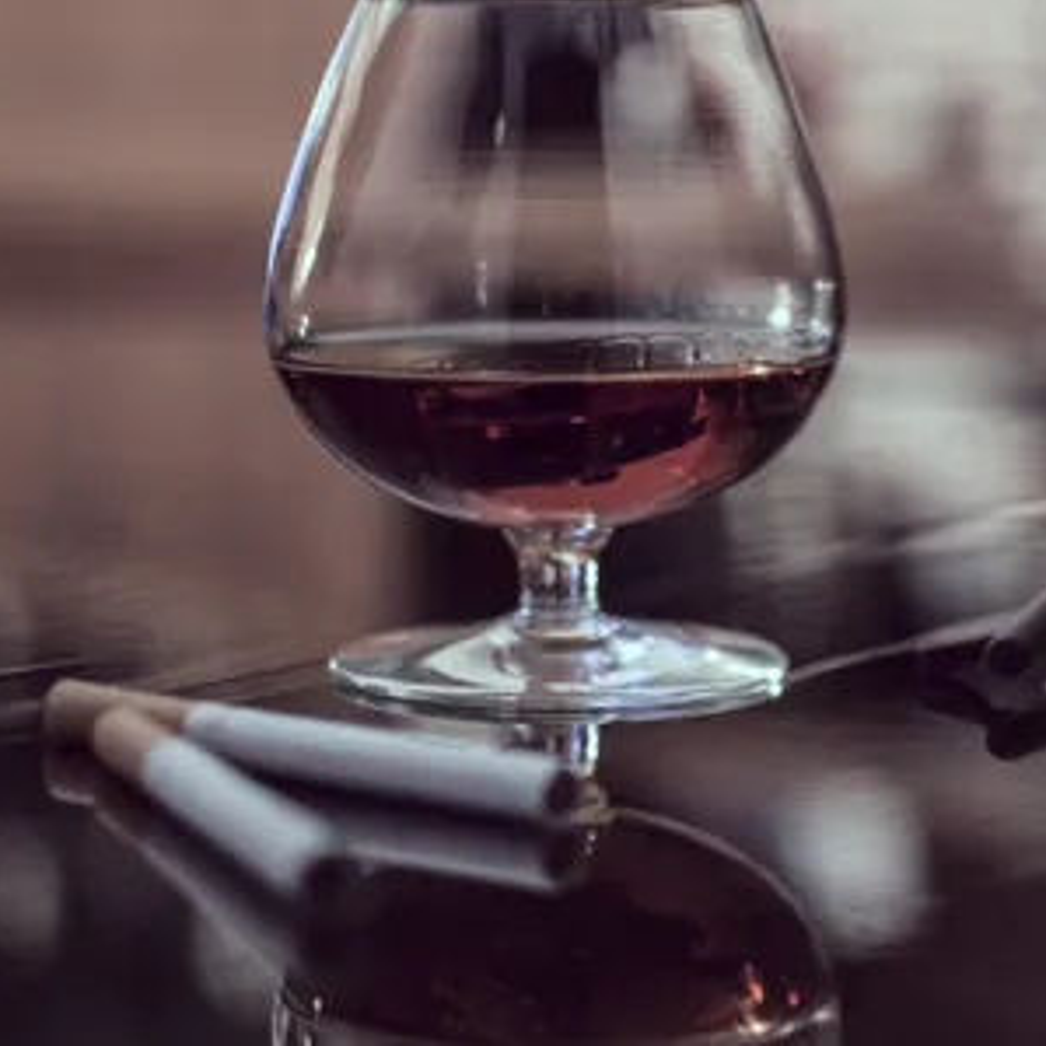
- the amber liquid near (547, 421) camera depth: 738 millimetres
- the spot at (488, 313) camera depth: 774 millimetres
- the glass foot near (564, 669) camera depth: 727 millimetres
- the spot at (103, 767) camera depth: 677 millimetres
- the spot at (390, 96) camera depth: 749 millimetres
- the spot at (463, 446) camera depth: 739 millimetres
